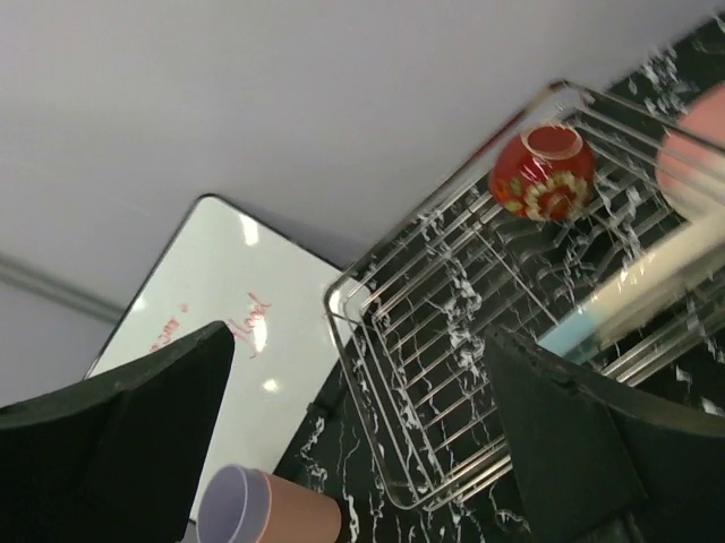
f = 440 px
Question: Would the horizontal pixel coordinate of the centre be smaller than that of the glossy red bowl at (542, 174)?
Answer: yes

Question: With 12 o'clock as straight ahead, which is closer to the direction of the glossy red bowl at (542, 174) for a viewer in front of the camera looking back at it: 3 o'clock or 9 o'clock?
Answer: 9 o'clock

